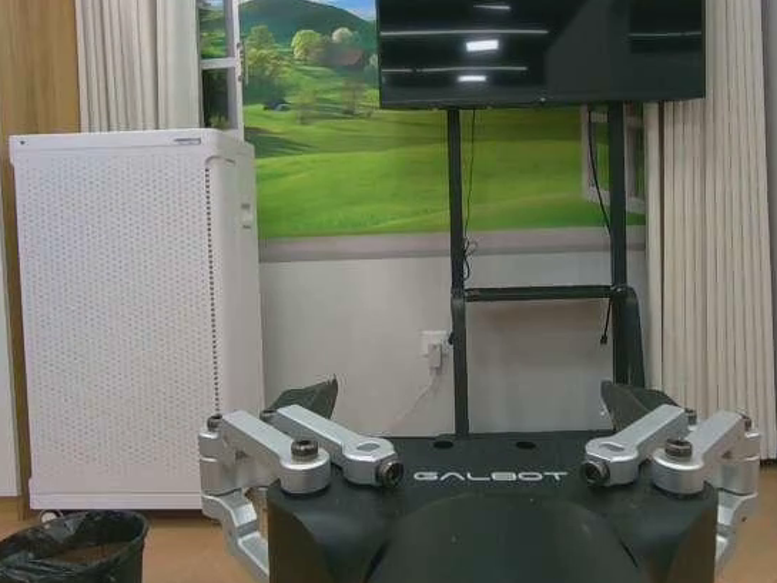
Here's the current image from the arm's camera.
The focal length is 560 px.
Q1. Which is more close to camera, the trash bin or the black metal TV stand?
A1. trash bin

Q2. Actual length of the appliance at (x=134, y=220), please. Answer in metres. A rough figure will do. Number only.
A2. 1.0

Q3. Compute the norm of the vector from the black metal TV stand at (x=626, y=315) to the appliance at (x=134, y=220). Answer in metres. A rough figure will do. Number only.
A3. 1.4

